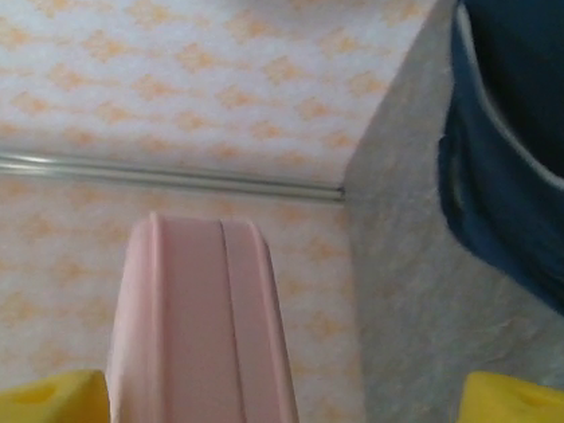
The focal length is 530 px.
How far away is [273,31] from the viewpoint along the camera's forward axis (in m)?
0.685

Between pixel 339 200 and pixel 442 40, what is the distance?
1.493ft

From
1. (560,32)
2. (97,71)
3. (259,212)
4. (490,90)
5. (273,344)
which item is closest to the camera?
(273,344)

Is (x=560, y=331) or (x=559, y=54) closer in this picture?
(x=559, y=54)

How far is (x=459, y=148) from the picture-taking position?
41.5 cm

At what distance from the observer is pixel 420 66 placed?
656 mm

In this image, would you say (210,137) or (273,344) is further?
(210,137)

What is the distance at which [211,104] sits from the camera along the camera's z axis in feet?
2.669

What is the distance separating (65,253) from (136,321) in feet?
2.763

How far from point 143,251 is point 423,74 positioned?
0.601m

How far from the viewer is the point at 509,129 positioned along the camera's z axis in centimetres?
30.8

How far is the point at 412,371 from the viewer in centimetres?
61.6

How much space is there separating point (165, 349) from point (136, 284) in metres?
0.019

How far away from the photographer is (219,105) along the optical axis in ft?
2.680

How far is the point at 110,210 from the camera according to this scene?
3.046 ft

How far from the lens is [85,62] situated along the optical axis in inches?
28.83

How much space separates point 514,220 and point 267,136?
0.597 metres

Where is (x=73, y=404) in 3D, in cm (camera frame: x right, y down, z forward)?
(-3.2, 2.9, 8.0)

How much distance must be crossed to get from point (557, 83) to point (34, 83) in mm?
719

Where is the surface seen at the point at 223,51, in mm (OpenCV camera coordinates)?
(-80, -220, 718)

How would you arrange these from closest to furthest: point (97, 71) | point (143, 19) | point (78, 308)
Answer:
1. point (143, 19)
2. point (97, 71)
3. point (78, 308)

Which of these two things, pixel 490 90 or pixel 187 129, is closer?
pixel 490 90

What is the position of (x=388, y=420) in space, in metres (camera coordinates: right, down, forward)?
(0.136, 0.266, 0.670)
